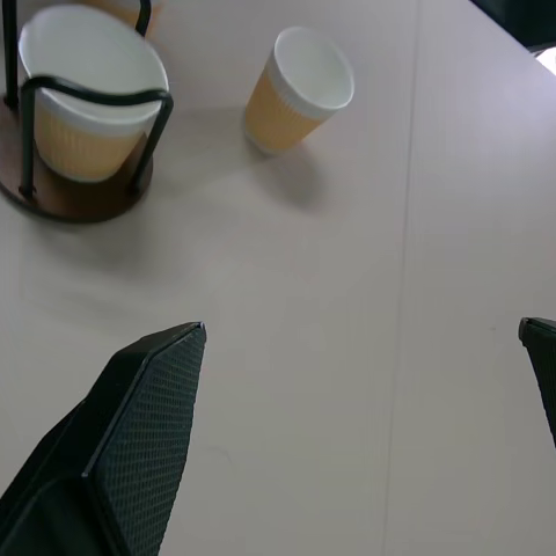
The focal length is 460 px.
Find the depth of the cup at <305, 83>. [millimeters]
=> Around 366 mm.
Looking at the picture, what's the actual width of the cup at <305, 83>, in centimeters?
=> Around 6.4 cm.
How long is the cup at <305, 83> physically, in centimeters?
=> Around 10.2 cm.
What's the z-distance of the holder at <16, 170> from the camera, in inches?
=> Around 11.2 in.
